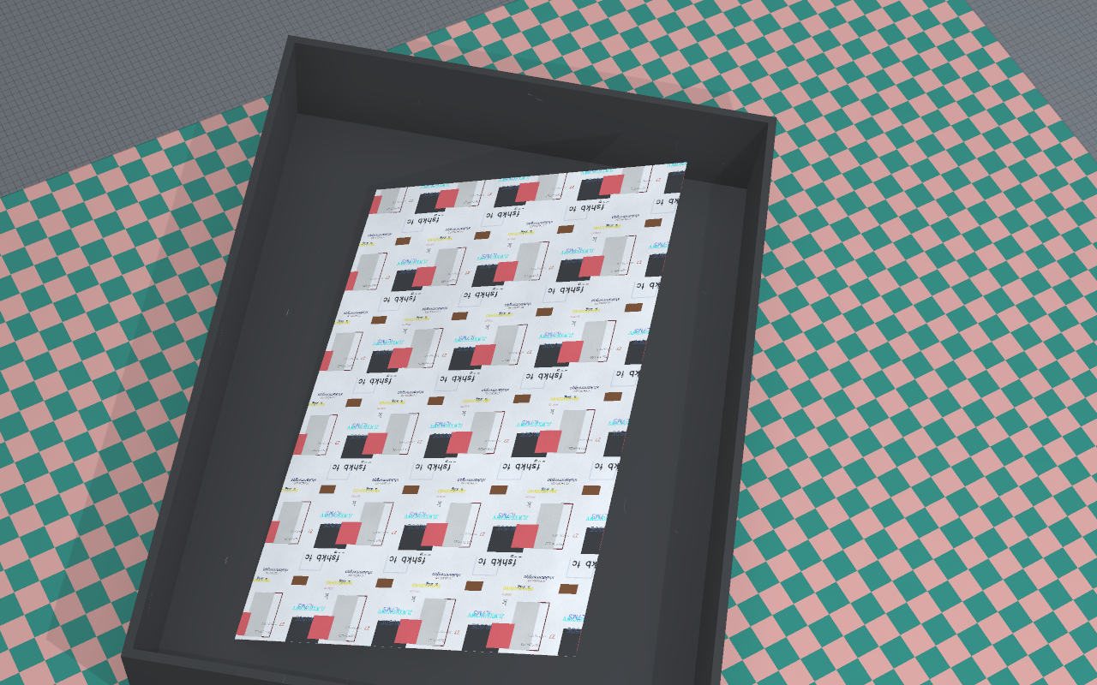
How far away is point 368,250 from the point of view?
1132 millimetres

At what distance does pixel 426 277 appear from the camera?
1.099 m

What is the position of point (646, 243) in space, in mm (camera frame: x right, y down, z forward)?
(54, -55, 1038)

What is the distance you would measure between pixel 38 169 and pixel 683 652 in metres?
1.183

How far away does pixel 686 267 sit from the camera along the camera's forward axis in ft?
3.818

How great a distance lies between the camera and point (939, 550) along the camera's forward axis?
108.8cm

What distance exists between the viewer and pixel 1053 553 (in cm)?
109.3

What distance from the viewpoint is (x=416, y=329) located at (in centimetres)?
108.1

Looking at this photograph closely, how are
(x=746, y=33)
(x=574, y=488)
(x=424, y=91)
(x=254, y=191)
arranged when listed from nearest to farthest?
(x=574, y=488), (x=254, y=191), (x=424, y=91), (x=746, y=33)

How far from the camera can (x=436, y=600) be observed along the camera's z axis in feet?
3.196

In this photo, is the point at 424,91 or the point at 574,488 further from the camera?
the point at 424,91

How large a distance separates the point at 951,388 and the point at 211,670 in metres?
0.481

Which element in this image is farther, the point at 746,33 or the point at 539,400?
the point at 746,33

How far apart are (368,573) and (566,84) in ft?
1.074

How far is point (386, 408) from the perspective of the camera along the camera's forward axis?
1059 millimetres

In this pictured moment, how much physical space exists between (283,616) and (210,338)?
6.16 inches

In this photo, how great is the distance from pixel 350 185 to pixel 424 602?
1.016ft

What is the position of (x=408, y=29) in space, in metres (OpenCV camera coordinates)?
(-0.158, -0.354, 2.120)

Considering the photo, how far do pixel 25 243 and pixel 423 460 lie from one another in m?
0.297

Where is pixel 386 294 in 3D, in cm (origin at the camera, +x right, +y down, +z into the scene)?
(-9.5, -2.9, 110.6)

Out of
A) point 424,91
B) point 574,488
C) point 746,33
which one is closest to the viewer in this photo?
point 574,488

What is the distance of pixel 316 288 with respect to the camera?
1.133 meters

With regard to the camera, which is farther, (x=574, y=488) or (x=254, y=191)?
(x=254, y=191)
